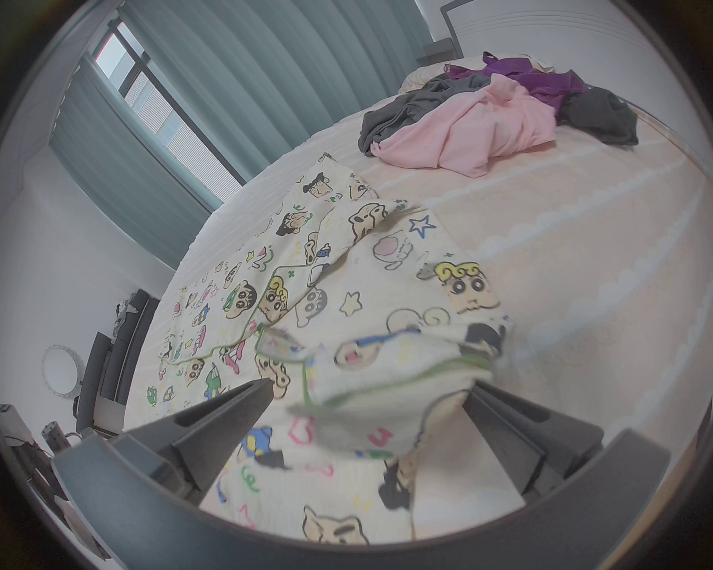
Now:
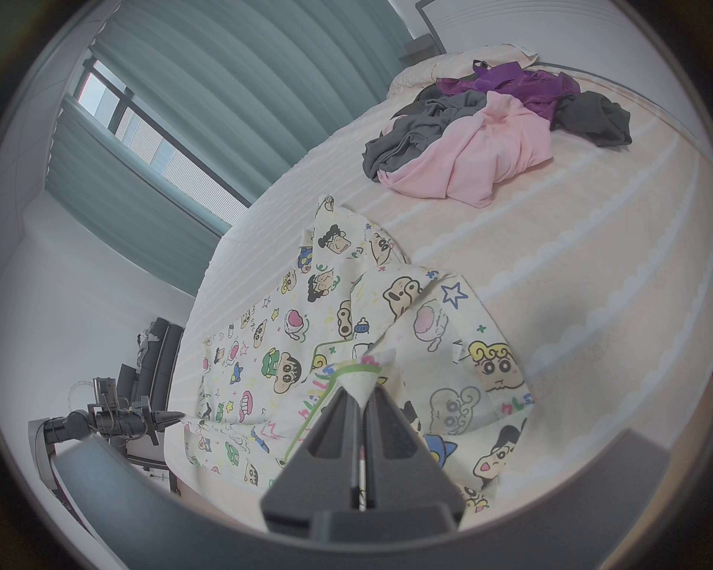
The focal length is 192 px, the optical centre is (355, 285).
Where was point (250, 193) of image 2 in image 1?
[247, 172]
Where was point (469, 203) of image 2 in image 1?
[462, 172]
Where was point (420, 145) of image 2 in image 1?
[417, 116]
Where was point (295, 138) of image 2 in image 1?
[300, 122]
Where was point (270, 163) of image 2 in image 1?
[273, 144]
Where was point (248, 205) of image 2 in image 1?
[244, 183]
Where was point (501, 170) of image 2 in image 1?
[499, 142]
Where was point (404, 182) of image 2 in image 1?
[394, 148]
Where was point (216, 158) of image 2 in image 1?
[219, 133]
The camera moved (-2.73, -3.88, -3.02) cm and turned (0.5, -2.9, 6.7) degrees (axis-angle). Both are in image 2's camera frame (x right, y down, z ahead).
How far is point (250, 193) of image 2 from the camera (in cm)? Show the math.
Match in image 1: (247, 172)
Lens distortion: too large to triangulate
Estimated depth ≈ 140.2 cm
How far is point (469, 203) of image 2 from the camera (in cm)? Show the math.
Match in image 1: (462, 172)
Lens distortion: too large to triangulate
Estimated depth ≈ 20.6 cm
